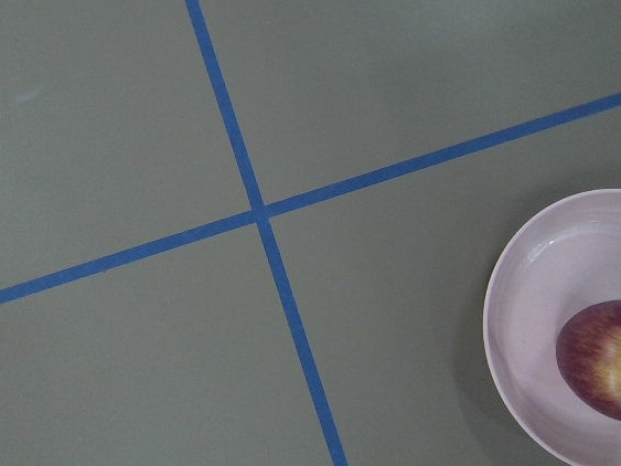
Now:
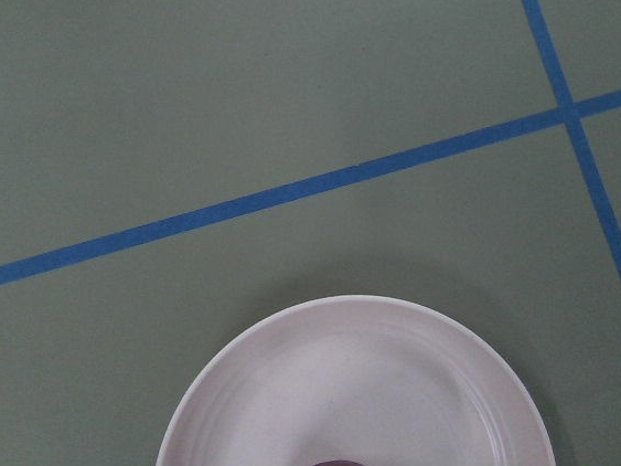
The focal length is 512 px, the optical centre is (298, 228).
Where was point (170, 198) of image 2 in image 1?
[448, 137]
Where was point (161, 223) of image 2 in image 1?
[444, 155]
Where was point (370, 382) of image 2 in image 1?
[609, 254]
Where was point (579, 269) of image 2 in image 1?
out of view
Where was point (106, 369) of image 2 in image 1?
[419, 258]
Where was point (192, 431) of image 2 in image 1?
[497, 290]
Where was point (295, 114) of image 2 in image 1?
[527, 72]
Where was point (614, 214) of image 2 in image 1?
out of view
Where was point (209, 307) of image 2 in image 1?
[485, 211]
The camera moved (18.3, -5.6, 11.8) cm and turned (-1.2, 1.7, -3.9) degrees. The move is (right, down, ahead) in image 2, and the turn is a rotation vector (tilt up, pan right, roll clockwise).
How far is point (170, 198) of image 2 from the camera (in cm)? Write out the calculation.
Match in image 1: (448, 137)
Lens distortion: small
Without the rotation = (448, 137) rotated by (1.2, -1.7, 3.9) degrees = (438, 137)
Parallax in x = 438 - 170 = 268 px
Pixels from centre = 438 - 298 = 140 px
Depth = (focal length * move right - pixels from centre * move ahead) / parallax = (512 * 18.3 - 140 * 11.8) / 268 = (9369.6 - 1652) / 268 = 7717.6 / 268 = 28.8 cm
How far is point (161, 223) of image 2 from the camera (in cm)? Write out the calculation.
Match in image 1: (444, 155)
Lens distortion: small
Without the rotation = (444, 155) rotated by (1.2, -1.7, 3.9) degrees = (433, 154)
Parallax in x = 433 - 161 = 272 px
Pixels from centre = 433 - 298 = 135 px
Depth = (focal length * move right - pixels from centre * move ahead) / parallax = (512 * 18.3 - 135 * 11.8) / 272 = (9369.6 - 1593) / 272 = 7776.6 / 272 = 28.6 cm
